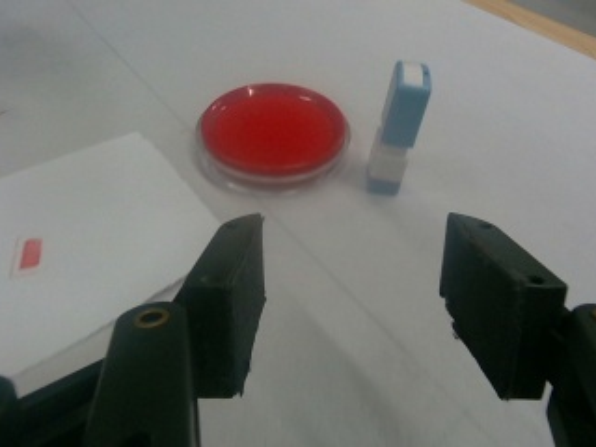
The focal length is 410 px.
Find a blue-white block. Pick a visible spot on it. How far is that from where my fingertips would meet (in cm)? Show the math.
Where the fingertips would meet: at (349, 246), depth ≈ 11.2 cm
Blue-white block: at (410, 84), depth ≈ 16.1 cm
Forward = object depth - fingertip depth = 16.1 - 11.2 = 4.9 cm
Right of the fingertips ≈ 2.8 cm
Down from the fingertips ≈ -6.2 cm
Total distance = √(forward² + right² + down²) = √(4.9² + 2.8² + (-6.2)²) = 8.4 cm
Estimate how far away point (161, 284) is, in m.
0.16
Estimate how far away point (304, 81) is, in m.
0.27
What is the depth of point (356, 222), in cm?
19.1
